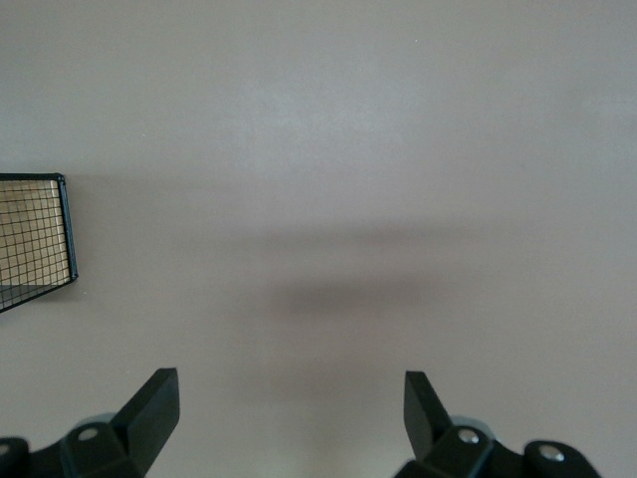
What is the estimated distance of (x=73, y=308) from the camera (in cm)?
58.2

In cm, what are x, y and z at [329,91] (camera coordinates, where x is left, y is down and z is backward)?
(-1.2, -20.3, -52.1)

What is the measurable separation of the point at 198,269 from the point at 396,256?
0.953 feet

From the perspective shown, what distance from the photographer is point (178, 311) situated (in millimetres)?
579

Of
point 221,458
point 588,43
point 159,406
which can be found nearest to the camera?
point 159,406

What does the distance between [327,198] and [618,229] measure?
41.7 centimetres

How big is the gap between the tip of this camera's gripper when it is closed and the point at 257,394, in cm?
48.0

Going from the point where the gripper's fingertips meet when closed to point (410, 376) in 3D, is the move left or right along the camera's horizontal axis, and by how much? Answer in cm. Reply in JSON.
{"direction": "right", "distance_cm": 4.7}

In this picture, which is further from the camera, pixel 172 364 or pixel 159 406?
pixel 172 364

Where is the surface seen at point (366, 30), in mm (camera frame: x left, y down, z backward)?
(-61, -279, -507)

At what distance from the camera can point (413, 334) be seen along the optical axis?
57.7cm

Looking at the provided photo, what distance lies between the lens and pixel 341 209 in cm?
54.8

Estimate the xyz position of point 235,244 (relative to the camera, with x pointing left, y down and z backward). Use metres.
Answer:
(0.124, 0.006, -0.560)

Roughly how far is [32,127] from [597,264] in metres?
0.831

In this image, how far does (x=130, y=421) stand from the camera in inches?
4.45

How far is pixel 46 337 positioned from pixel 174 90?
42.6 centimetres

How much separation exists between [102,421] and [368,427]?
1.858 ft

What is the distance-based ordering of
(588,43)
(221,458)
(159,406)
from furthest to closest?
(221,458)
(588,43)
(159,406)

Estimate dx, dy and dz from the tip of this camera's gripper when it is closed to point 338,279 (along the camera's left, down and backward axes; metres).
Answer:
(-0.037, -0.003, -0.401)

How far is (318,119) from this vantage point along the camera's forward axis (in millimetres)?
528

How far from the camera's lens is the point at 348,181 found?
0.541 metres

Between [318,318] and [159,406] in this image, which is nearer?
[159,406]

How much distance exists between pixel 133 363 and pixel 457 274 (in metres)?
0.512

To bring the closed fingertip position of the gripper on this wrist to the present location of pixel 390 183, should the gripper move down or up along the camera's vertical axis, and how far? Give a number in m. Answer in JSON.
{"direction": "up", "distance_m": 0.139}

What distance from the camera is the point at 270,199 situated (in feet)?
1.798

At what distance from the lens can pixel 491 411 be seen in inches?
23.46

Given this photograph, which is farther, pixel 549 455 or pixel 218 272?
pixel 218 272
